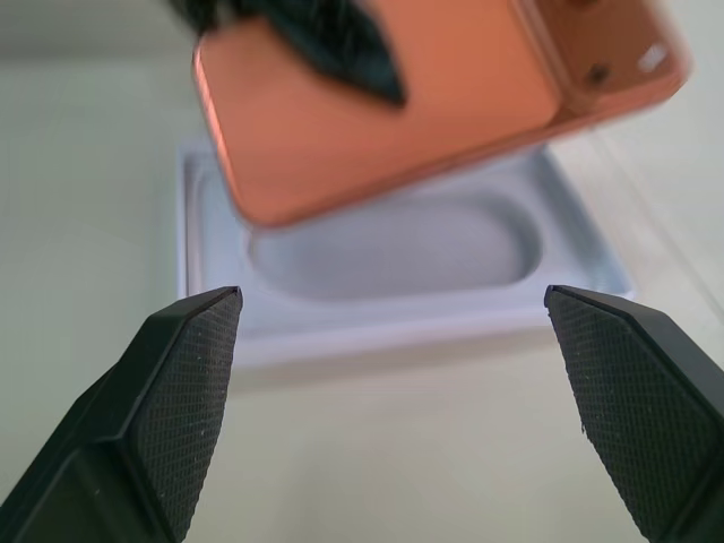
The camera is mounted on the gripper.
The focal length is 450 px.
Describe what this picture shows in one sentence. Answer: A flat orange object with rounded corners and a raised section resembling a phone's camera area is held by something dark above a pale tray with a rounded recess, with two dark textured gripper fingers in the foreground.
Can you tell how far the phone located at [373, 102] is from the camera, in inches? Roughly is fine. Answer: 6
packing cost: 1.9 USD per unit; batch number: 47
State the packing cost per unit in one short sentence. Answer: The packing cost is 1.9 USD per unit.
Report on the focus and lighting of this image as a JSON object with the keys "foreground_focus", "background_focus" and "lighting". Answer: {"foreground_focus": "fairly sharp", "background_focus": "blurry", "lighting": "bright and soft"}
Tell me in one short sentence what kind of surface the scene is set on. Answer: The scene is set on a plain, pale, off-white surface.
